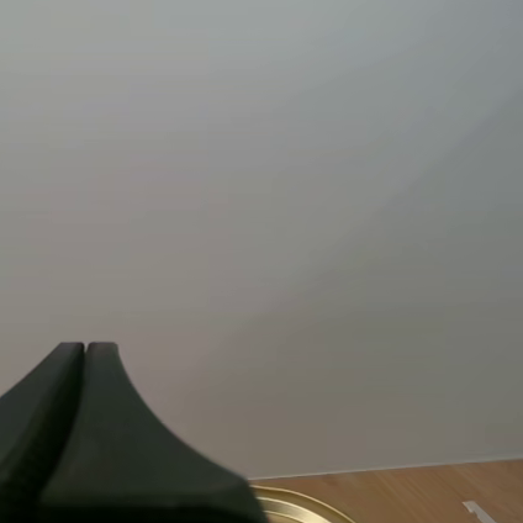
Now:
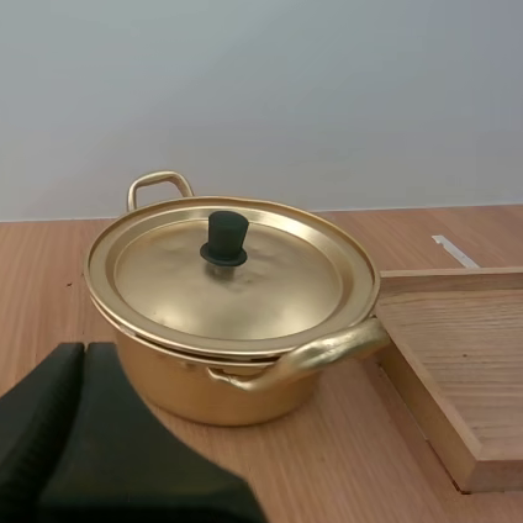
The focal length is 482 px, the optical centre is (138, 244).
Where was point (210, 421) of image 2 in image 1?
out of view
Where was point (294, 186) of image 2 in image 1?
[314, 449]
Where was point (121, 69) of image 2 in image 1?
[147, 356]
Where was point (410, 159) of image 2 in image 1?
[421, 418]
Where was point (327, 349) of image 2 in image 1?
out of view
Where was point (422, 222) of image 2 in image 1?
[450, 484]
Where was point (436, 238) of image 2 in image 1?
[468, 506]
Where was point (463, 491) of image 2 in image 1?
out of view
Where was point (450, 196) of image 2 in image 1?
[472, 452]
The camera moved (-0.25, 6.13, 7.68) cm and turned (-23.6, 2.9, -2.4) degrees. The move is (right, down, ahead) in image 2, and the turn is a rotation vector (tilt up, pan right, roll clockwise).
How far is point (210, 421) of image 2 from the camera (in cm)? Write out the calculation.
Same point in image 1: out of view, so can't triangulate
Depth by eye ≈ 26.5 cm
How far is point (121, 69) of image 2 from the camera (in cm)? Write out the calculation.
Same point in image 1: (147, 356)
Lens distortion: small
With the camera's turn undone = (147, 356) rotated by (23.6, -2.9, 2.4) degrees = (122, 154)
Shift in y = 154 - 69 = 85 px
Pixels from centre = 154 - 244 = -90 px
Depth = (focal length * move down - pixels from centre * move ahead) / shift = (482 * 6.13 - (-90) * 7.68) / 85 = (2954.66 - (-691.2)) / 85 = 3645.86 / 85 = 42.9 cm
